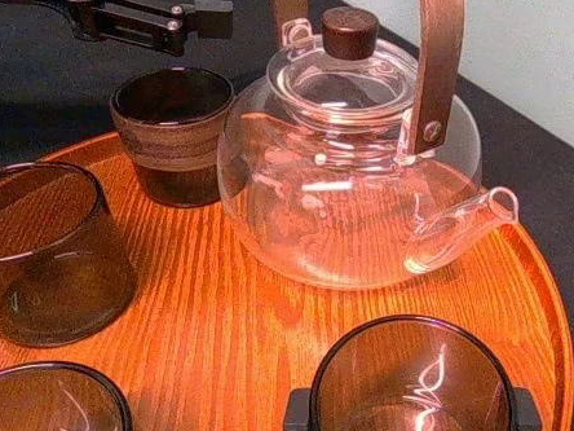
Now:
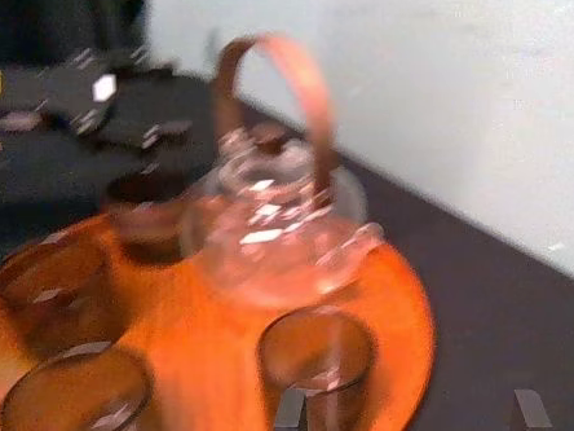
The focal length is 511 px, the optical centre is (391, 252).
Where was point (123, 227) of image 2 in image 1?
[139, 146]
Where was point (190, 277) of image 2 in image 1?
[229, 225]
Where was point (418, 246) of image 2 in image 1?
[540, 206]
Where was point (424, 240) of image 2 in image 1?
[549, 197]
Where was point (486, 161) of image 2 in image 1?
out of view
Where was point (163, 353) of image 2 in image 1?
[181, 341]
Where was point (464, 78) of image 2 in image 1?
out of view
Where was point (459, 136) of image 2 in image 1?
out of view
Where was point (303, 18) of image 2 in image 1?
out of view
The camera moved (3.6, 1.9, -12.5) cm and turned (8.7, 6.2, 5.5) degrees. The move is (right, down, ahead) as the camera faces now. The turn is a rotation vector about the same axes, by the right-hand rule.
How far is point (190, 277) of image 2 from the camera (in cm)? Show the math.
In image 1: (229, 225)
Lens distortion: small
Without the rotation = (229, 225) rotated by (-8.7, -6.2, -5.5) degrees = (166, 322)
Disparity in y = 322 - 277 = 45 px
Pixels from centre = 322 - 252 = 70 px
Depth = (focal length × move down - pixels from centre × move ahead) / disparity = (511 × 1.9 - 70 × (-12.5)) / 45 = (970.9 - (-875)) / 45 = 1845.9 / 45 = 41.0 cm
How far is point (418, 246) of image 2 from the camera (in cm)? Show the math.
In image 1: (540, 206)
Lens distortion: small
Without the rotation = (540, 206) rotated by (-8.7, -6.2, -5.5) degrees = (480, 273)
Disparity in x = 480 - 418 = 62 px
Pixels from centre = 480 - 391 = 89 px
Depth = (focal length × move right - pixels from centre × move ahead) / disparity = (511 × 3.6 - 89 × (-12.5)) / 62 = (1839.6 - (-1112.5)) / 62 = 2952.1 / 62 = 47.6 cm
